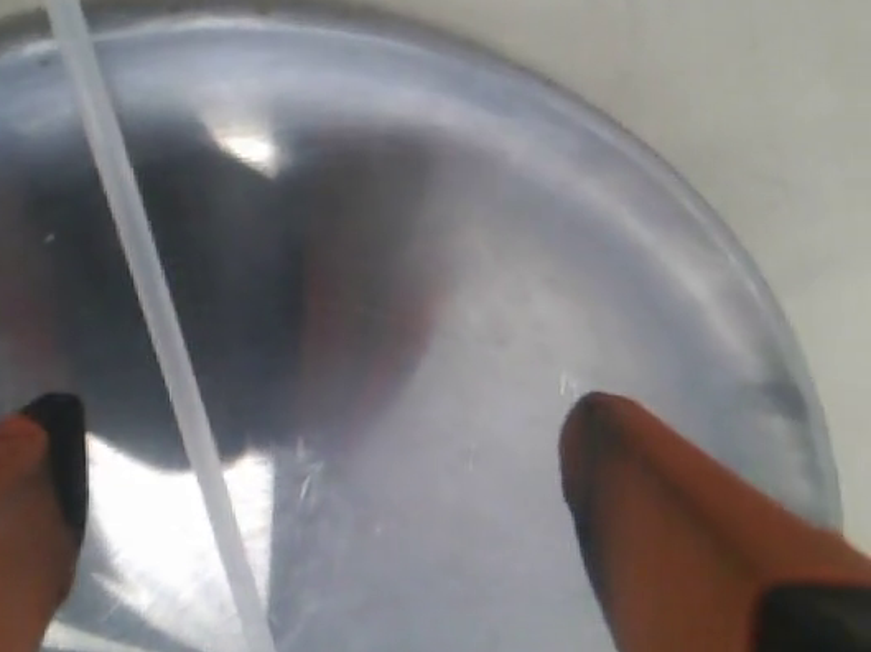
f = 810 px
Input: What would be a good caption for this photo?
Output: A shiny round metal plate with a thin rod across it, seen from above.
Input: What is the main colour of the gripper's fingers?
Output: Orange, with black parts
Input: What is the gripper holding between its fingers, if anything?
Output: Nothing
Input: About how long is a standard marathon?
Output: About 42 kilometres (26 miles)
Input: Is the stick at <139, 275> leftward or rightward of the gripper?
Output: left
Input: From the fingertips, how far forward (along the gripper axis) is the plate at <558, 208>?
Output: 4.7 centimetres
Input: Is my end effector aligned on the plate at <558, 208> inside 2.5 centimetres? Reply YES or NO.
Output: NO
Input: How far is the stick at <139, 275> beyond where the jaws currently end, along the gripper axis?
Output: 3.0 centimetres
